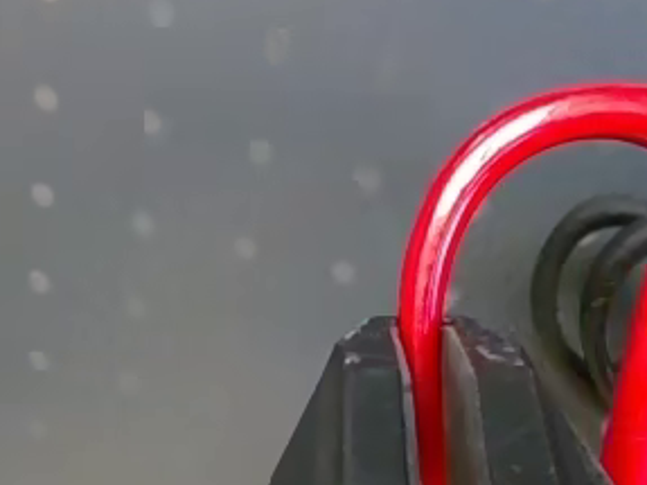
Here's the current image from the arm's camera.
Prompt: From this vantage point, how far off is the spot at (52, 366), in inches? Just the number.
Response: 9.0

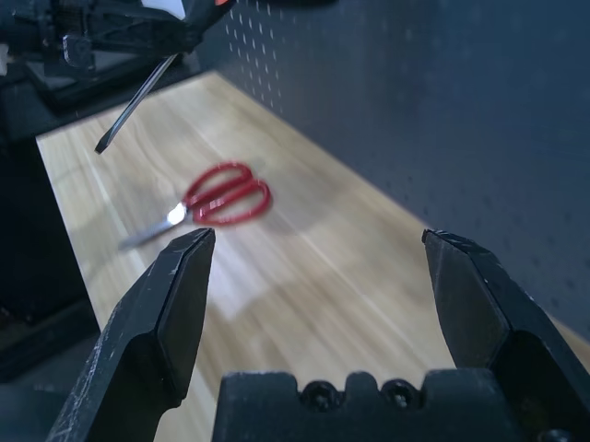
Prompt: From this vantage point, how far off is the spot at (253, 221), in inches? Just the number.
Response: 14.6

